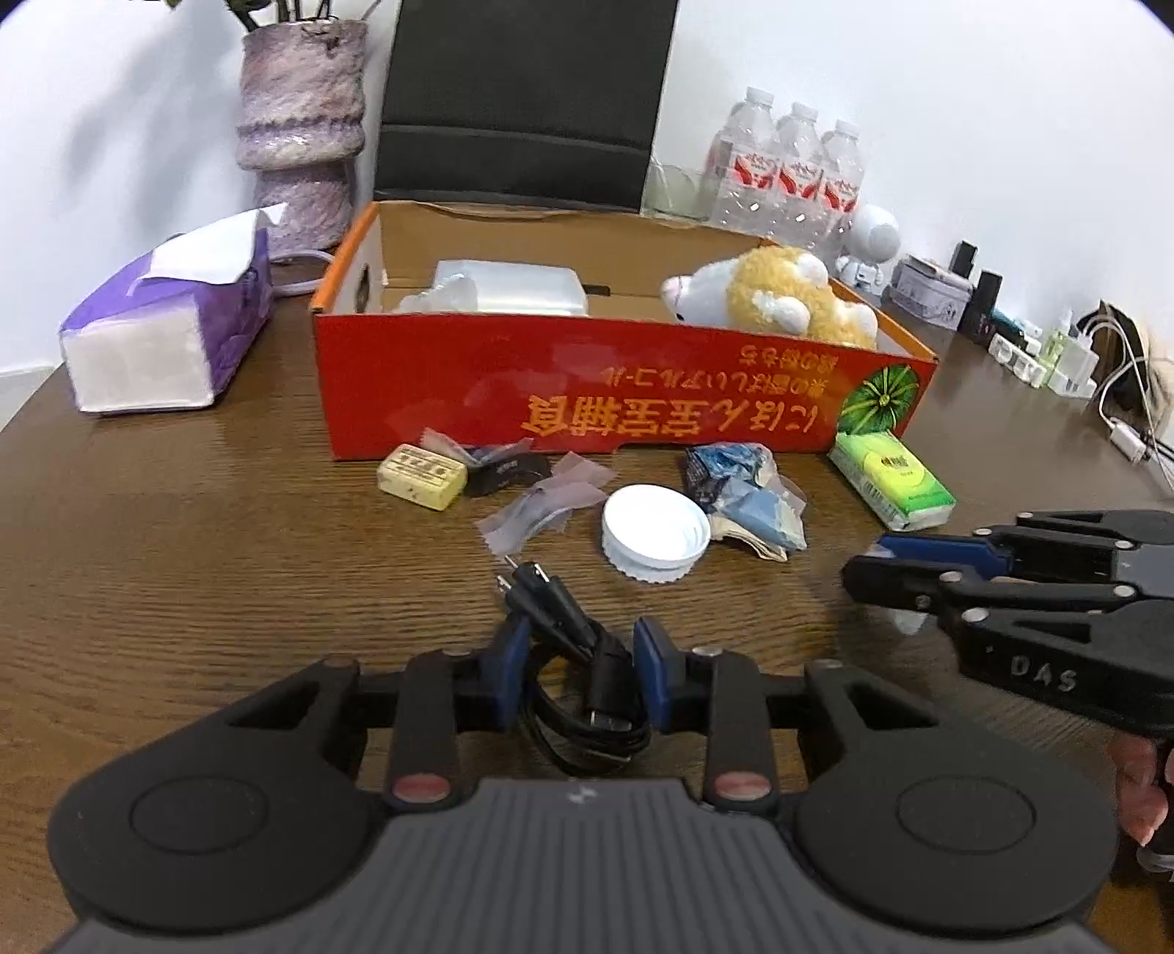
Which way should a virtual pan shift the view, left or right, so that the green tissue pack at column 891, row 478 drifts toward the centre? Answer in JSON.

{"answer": "right"}

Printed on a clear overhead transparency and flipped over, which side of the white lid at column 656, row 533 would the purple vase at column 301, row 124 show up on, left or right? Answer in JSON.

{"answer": "right"}

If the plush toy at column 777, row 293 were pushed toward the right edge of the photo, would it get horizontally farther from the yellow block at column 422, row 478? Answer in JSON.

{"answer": "yes"}

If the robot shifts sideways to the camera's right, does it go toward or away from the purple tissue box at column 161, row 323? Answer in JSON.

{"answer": "away from"}

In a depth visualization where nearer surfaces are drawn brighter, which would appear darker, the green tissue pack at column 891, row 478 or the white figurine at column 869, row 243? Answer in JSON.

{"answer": "the white figurine"}

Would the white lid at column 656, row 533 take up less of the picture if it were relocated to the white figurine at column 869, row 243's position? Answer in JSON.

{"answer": "yes"}

